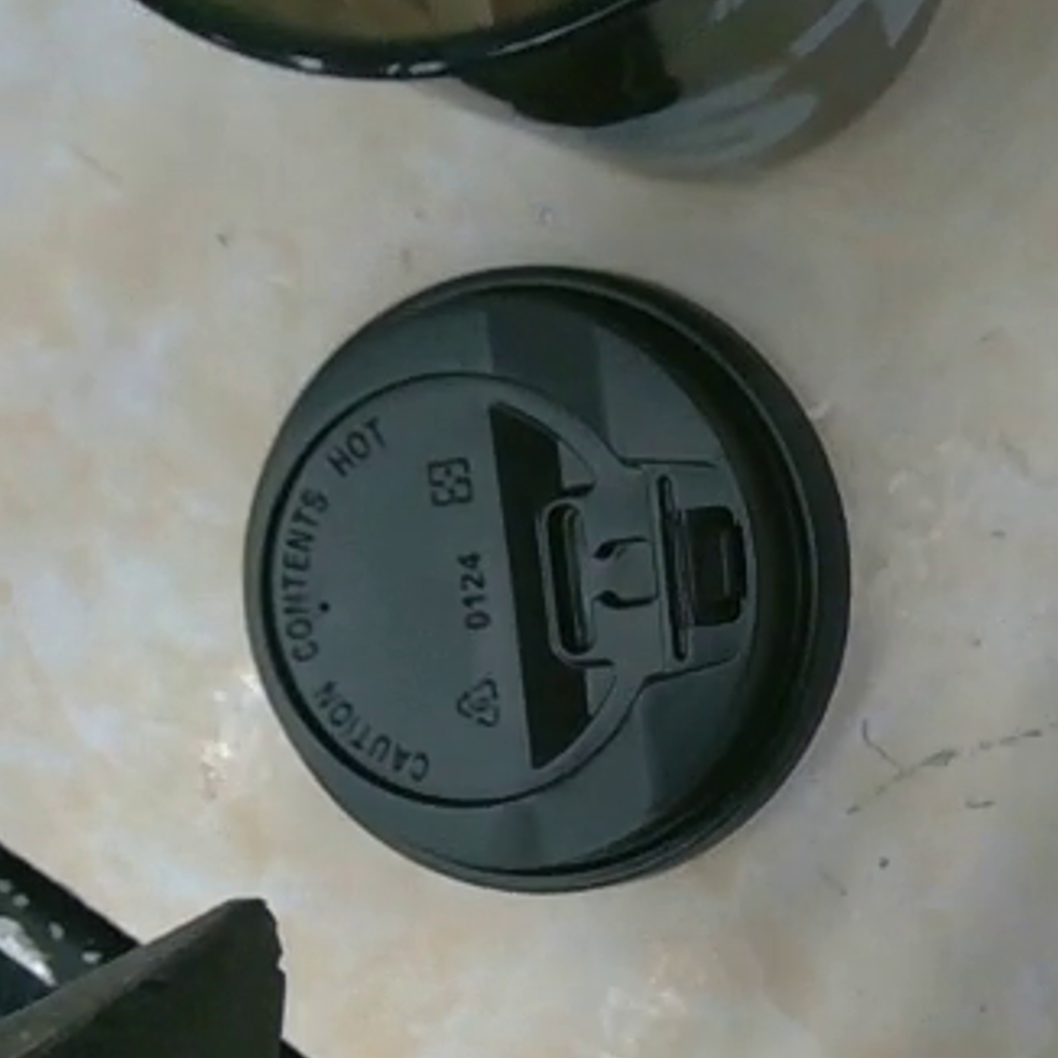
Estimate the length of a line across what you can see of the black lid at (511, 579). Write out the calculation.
Actual size ≈ 8.6 cm
Opposite edges: (248, 579), (848, 579)
Size in the image = 848 - 248 = 600 px
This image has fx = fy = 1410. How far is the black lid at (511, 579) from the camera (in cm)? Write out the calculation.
Depth = focal length · actual size / size in the image = 1410 · 8.6 / 600 = 20.2 cm
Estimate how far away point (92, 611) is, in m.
0.23
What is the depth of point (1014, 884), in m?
0.20
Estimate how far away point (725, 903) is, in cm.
20.7
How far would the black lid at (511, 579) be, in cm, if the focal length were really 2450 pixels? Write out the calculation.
Depth = focal length · actual size / size in the image = 2450 · 8.6 / 600 = 35.1 cm
